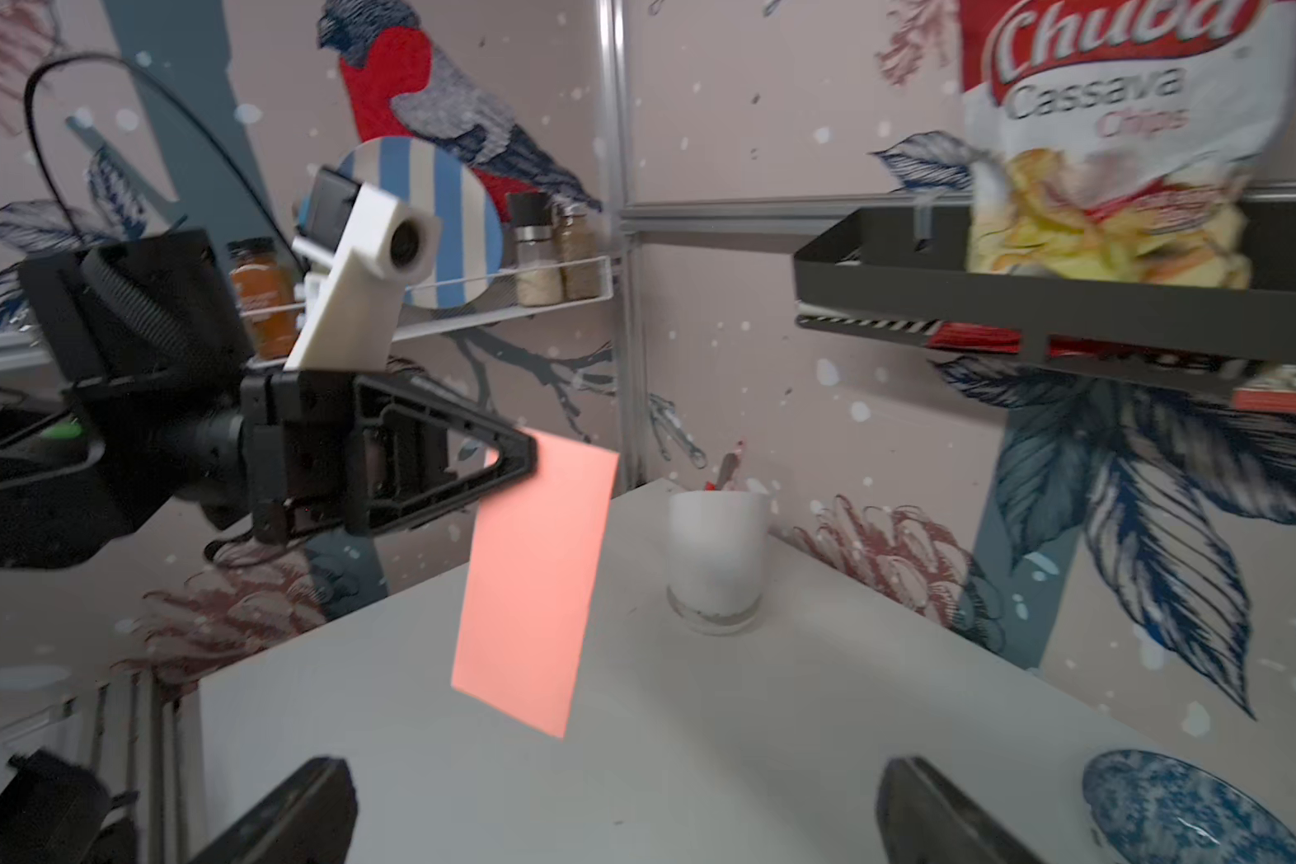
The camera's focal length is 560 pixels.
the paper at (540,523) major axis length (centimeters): 11.4
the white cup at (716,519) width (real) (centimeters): 10.6
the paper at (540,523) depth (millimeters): 231
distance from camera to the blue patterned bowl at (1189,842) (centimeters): 40.6
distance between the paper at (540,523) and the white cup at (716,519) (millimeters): 375
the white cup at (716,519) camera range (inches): 22.8
